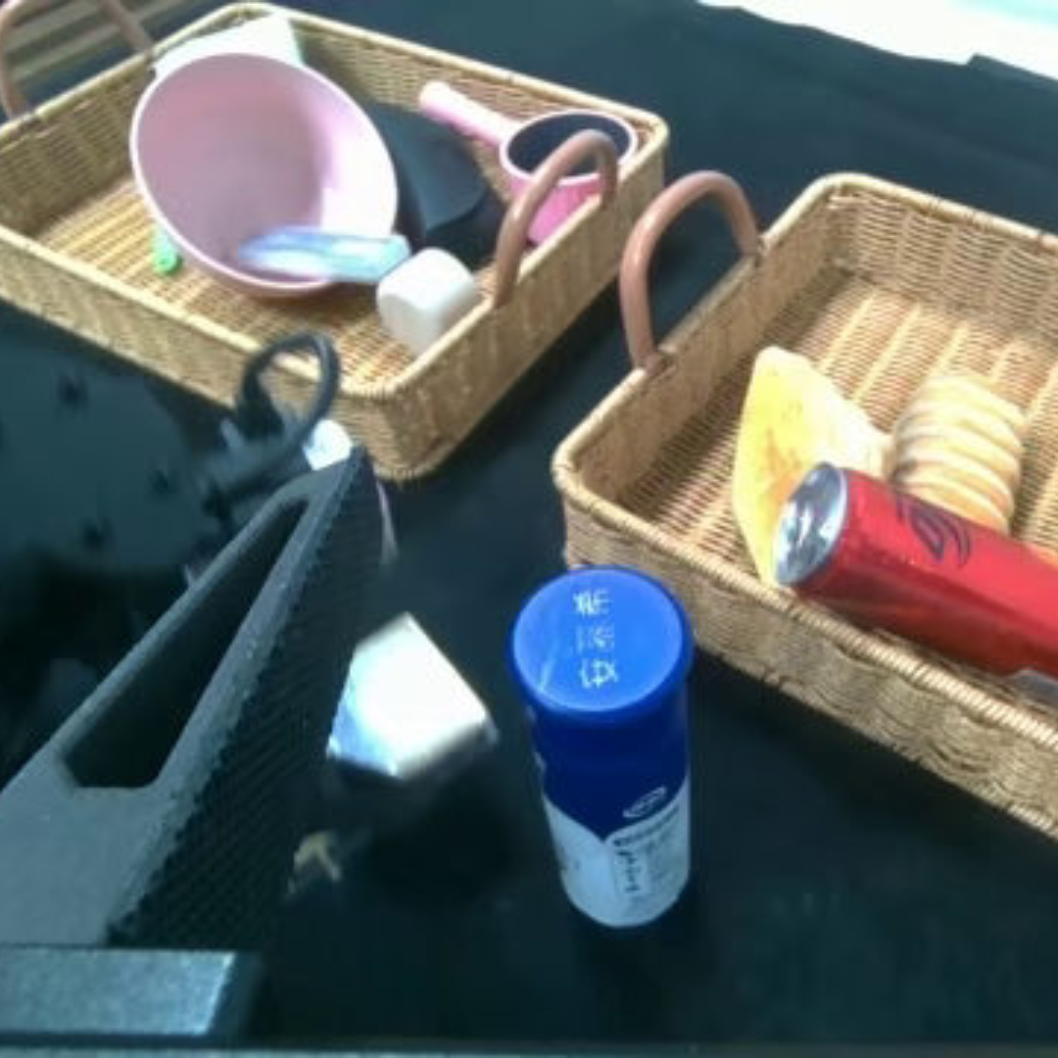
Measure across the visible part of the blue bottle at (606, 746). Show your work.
Physical size: about 4.3 cm
Opposite edges: (533, 746), (686, 746)
Size in the image = 686 - 533 = 153 px
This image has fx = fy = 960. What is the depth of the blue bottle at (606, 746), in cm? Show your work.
Distance = focal length * physical size / size in the image = 960 * 4.3 / 153 = 27.0 cm
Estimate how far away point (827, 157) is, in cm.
69.8
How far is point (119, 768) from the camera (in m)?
0.086
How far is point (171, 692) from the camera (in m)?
0.092
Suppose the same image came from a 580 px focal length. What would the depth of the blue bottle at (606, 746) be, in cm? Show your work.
Distance = focal length * physical size / size in the image = 580 * 4.3 / 153 = 16.3 cm
